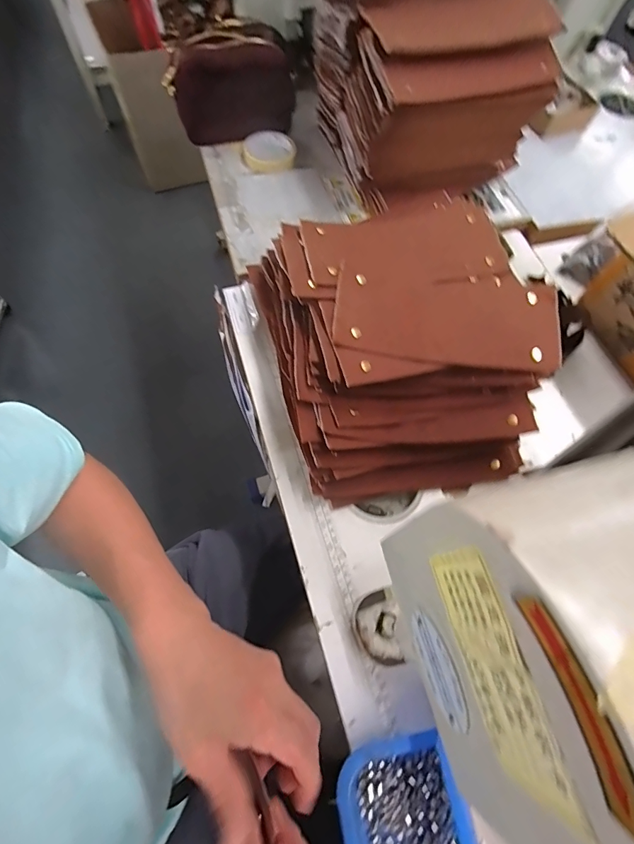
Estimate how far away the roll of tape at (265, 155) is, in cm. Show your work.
Endpoints: (241, 151), (296, 151)
Real span ~ 10.1 cm
Span in the image = 296 - 241 = 55 px
Focal length ~ 400 px
Depth = focal length * real span / span in the image = 400 * 10.1 / 55 = 73.5 cm
